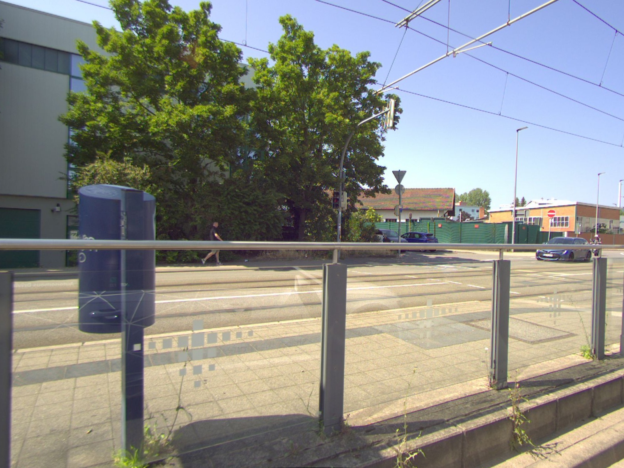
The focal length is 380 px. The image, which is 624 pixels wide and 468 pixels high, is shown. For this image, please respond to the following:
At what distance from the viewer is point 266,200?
55.1 feet

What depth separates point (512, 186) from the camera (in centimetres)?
2976

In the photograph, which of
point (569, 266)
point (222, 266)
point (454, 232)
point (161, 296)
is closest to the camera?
point (161, 296)

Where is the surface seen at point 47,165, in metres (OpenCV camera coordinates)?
(-12.52, -3.11, 18.36)

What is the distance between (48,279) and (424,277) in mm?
9537

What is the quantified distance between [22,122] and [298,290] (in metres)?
17.7

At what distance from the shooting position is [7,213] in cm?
1797

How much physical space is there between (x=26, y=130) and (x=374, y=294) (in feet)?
60.9

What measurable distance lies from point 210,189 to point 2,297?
1124cm

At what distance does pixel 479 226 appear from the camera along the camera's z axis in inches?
1205

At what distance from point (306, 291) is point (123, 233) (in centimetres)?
619

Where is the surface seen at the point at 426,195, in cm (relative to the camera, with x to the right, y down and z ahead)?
(1515, -484, 5054)

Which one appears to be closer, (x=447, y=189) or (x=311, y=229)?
(x=311, y=229)

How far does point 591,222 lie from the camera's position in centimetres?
4886

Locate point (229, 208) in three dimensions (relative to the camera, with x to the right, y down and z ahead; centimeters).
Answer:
(-353, -105, 1653)

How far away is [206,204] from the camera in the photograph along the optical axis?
1591 centimetres

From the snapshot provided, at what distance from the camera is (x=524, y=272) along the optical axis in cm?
1206

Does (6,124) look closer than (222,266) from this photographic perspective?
No

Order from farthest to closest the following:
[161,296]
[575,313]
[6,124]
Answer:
1. [6,124]
2. [161,296]
3. [575,313]

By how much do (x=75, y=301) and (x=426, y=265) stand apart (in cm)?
1267

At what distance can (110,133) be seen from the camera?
56.2 feet

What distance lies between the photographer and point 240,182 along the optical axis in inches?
649

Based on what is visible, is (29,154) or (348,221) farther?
(348,221)
